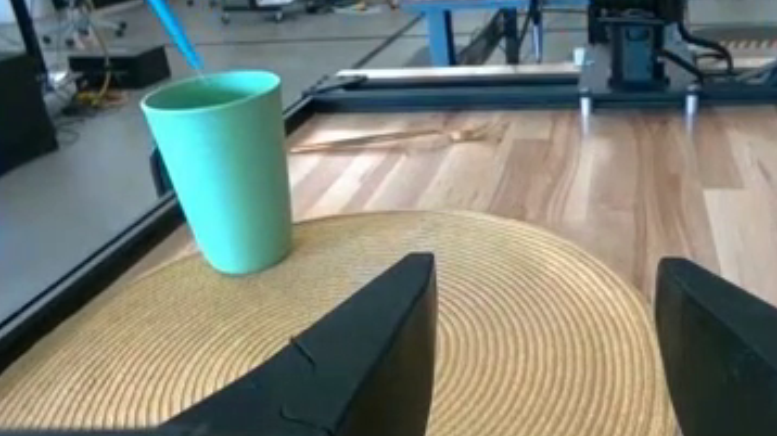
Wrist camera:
Q: If the hand sits mid-frame, which side of it, left or right, has less room to spare because of the cup seen at <213, 113>?
A: left
Q: With the picture turned half a revolution, where would the gripper lie relative to the cup seen at <213, 113>, left or right?
A: left
